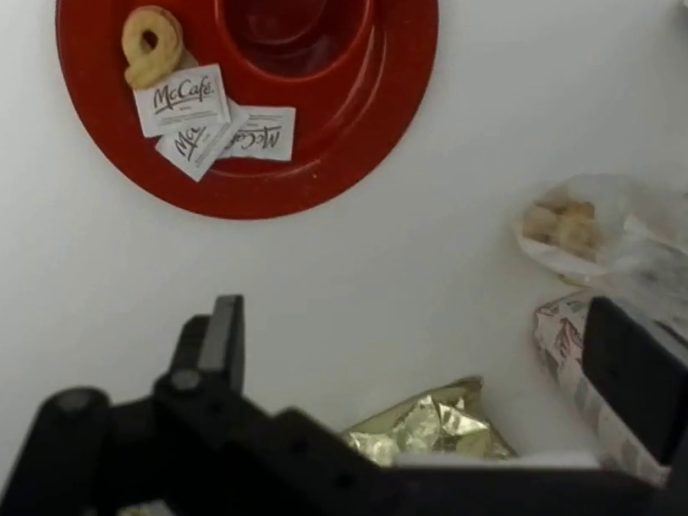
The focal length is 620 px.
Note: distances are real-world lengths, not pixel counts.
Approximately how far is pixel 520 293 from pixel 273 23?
12.97 inches

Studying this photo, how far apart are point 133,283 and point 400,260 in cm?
23.0

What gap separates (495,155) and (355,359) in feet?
0.73

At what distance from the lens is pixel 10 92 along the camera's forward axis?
0.42m

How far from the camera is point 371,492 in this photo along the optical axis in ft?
0.27

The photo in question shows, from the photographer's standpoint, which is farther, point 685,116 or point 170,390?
point 685,116

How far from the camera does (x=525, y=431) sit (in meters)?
0.67

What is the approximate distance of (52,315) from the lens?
0.51 m

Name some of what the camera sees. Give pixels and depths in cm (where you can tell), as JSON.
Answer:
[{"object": "ring-shaped biscuit", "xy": [151, 42]}, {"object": "mug", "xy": [294, 19], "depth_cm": 41.8}]

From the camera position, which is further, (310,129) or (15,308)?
(15,308)

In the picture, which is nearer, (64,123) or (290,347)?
(64,123)

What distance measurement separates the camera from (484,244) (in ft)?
1.82

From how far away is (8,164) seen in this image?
0.44 meters

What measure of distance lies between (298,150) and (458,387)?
278 mm

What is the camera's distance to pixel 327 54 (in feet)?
1.39

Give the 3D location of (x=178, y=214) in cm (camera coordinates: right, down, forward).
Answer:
(-13.3, -3.5, 48.9)

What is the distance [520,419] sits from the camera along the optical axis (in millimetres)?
658

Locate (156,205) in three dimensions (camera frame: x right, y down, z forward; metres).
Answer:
(-0.149, -0.041, 0.481)
